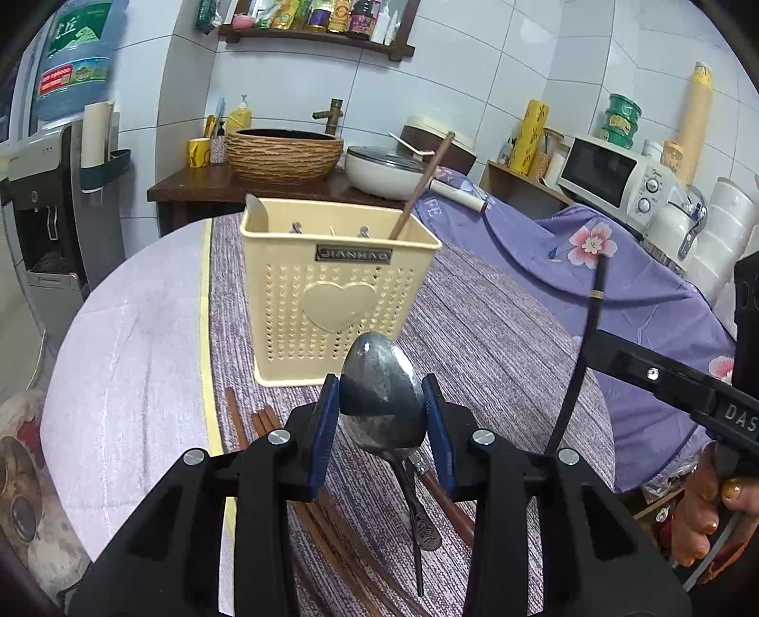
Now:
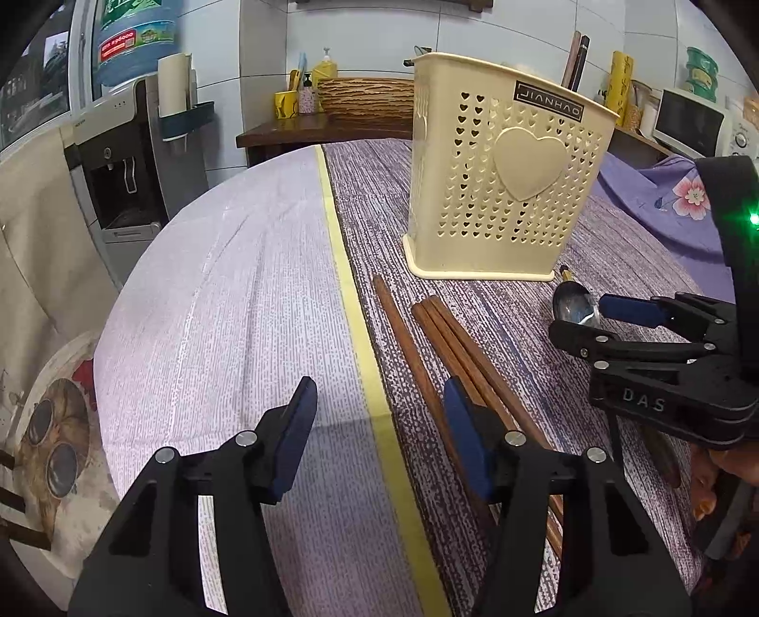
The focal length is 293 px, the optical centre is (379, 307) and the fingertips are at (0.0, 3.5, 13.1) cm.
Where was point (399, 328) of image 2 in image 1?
[240, 432]
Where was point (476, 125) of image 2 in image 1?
[283, 286]
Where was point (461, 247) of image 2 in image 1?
[291, 365]
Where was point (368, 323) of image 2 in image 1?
[220, 427]
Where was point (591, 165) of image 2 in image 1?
[404, 294]
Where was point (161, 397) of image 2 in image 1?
[94, 474]
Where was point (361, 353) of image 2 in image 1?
[214, 451]
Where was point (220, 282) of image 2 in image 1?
[121, 384]
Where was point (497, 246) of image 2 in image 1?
[322, 362]
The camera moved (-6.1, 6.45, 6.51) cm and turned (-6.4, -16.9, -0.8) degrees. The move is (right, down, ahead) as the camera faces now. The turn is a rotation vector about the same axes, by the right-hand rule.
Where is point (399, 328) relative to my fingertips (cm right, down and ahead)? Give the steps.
Same point in image 1: (240, 432)
Lens distortion: too large to triangulate
Estimated depth ≈ 17.5 cm
Right of the camera = (x - centre x) · depth / focal length = (399 - 379) · 17.5 / 293 = 1.2 cm
Down from the camera = (y - centre y) · depth / focal length = (328 - 307) · 17.5 / 293 = 1.3 cm
From the fingertips = (right, down, depth) - fingertips = (1.2, 1.3, 17.5) - (0.0, 3.5, 13.1) = (1.2, -2.2, 4.4) cm
Between the fingers? no
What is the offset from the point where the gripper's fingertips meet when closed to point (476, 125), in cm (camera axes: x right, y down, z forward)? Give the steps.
Same point in image 1: (283, 286)
Lens distortion: too large to triangulate
Estimated depth ≈ 13.3 cm
Right of the camera ≈ 5.4 cm
Down from the camera ≈ -10.1 cm
From the fingertips = (right, down, depth) - fingertips = (5.4, -10.1, 13.3) - (0.0, 3.5, 13.1) = (5.4, -13.6, 0.2) cm
Between the fingers? no
